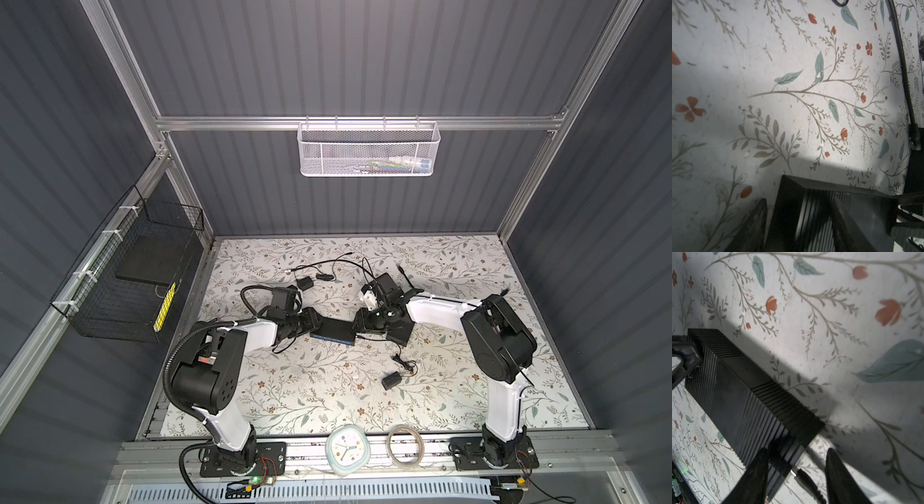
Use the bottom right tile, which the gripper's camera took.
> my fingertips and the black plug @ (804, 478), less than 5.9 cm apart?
Yep
